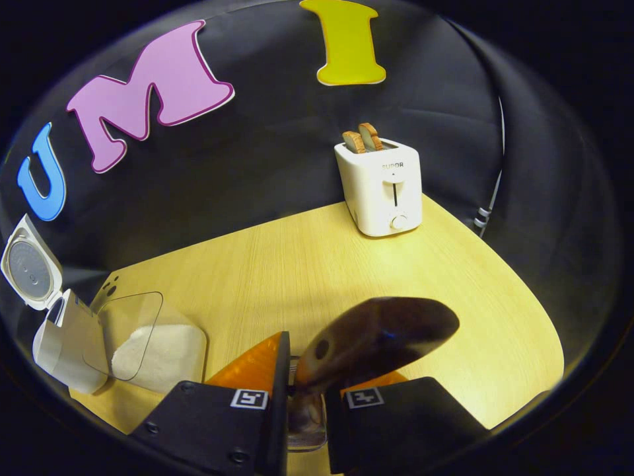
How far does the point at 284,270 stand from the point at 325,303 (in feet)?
0.369

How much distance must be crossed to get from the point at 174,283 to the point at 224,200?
0.842 ft

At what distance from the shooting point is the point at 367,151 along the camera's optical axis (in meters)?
0.357

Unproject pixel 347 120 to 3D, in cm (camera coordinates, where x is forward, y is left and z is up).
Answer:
(37.8, -7.0, 27.7)

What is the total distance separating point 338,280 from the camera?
1.051 feet

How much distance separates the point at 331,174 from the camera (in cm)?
46.6

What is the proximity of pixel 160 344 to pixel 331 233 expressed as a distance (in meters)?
0.403

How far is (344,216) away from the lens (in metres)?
0.470

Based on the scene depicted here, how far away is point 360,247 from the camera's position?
14.62 inches

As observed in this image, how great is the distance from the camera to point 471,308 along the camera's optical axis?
0.697 ft

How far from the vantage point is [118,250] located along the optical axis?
0.453 metres

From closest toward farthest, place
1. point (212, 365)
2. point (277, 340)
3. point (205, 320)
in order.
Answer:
point (277, 340), point (212, 365), point (205, 320)

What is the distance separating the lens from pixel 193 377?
183 mm

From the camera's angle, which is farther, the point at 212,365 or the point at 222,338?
the point at 222,338

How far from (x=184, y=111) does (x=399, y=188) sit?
403mm

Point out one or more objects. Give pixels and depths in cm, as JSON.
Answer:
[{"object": "bench", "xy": [283, 277], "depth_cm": 35.3}]

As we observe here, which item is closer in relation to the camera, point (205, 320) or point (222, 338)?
point (222, 338)

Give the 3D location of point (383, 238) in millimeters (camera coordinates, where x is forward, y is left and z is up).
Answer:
(377, -122, 0)
